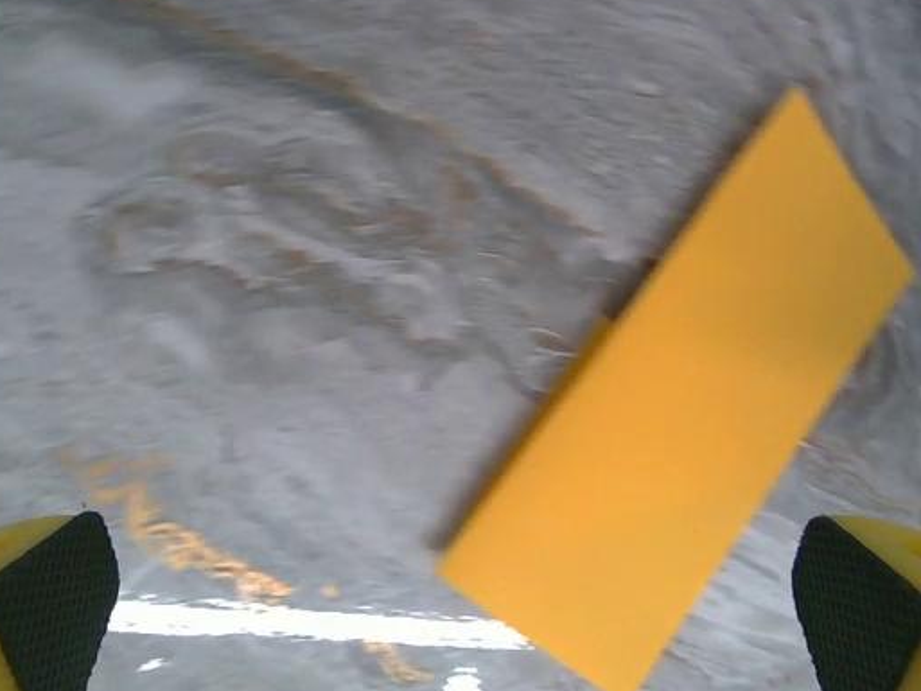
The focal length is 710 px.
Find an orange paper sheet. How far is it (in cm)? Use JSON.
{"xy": [596, 541], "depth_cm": 22.7}
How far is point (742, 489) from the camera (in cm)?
24.7
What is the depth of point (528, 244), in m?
0.21
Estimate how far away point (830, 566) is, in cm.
8.5
